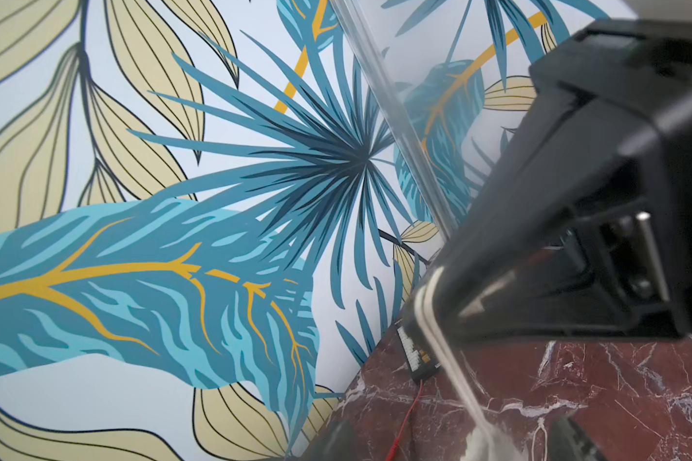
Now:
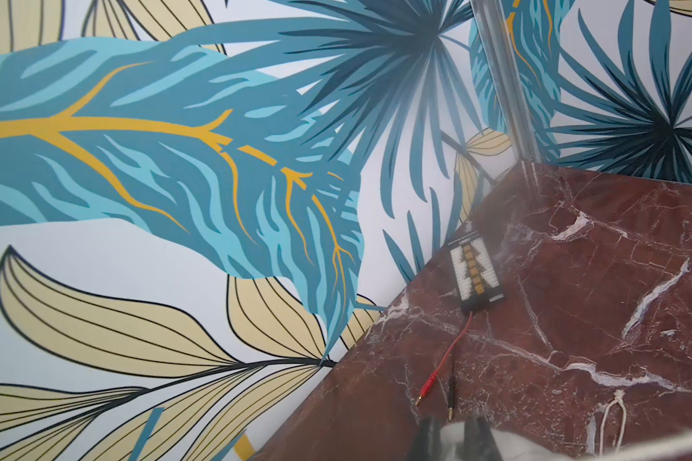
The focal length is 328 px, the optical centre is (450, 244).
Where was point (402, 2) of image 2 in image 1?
[337, 140]
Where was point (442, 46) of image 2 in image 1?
[373, 166]
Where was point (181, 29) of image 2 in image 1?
[160, 188]
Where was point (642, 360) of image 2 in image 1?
[553, 390]
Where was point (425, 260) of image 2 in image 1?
[375, 341]
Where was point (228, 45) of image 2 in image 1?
[198, 193]
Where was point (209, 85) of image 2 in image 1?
[182, 226]
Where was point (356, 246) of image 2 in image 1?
[312, 340]
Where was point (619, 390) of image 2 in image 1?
[541, 417]
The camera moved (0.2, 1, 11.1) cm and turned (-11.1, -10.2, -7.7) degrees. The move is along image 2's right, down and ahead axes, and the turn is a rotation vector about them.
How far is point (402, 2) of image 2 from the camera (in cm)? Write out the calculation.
Same point in image 1: (337, 140)
Lens distortion: small, but non-square pixels can throw off triangulation
Estimated depth ~ 47.2 cm
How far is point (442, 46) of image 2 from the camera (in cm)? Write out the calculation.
Same point in image 1: (373, 166)
Lens distortion: small, but non-square pixels can throw off triangulation
Estimated depth ~ 53.5 cm
